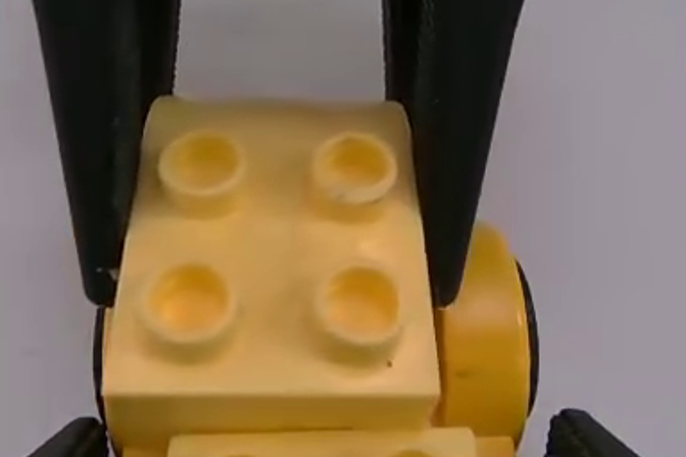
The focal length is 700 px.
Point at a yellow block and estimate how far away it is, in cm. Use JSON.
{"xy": [486, 366], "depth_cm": 8.9}
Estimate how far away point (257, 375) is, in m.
0.070
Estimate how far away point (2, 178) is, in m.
0.146
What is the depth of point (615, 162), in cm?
15.3
